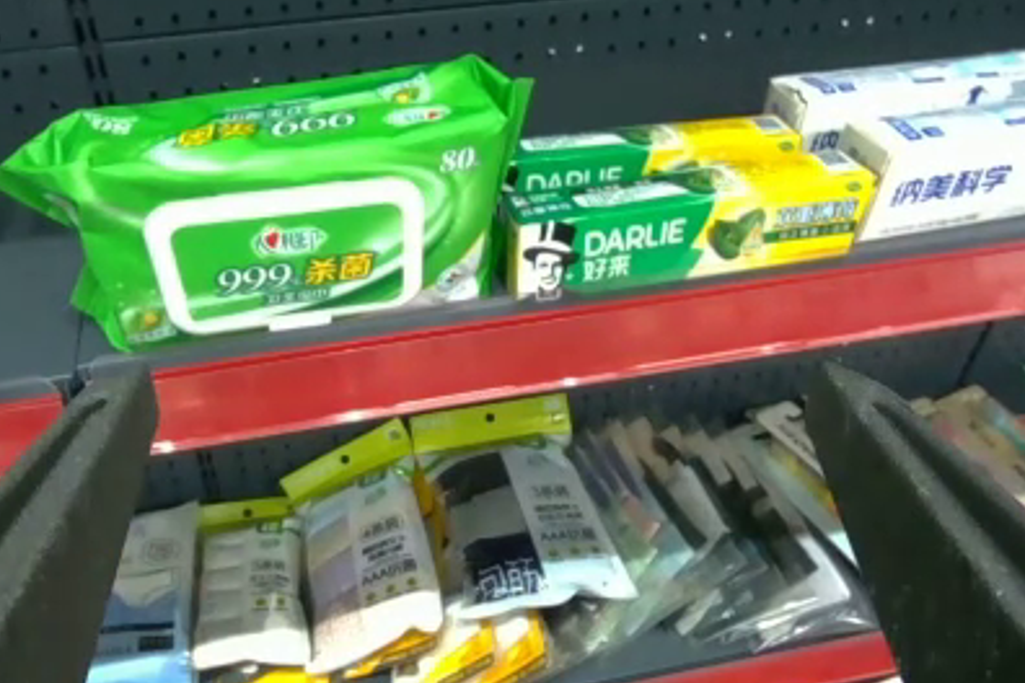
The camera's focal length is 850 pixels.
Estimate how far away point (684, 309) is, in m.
0.449
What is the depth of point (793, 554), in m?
1.018
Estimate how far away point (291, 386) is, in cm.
41.7
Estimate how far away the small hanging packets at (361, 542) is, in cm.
85.8
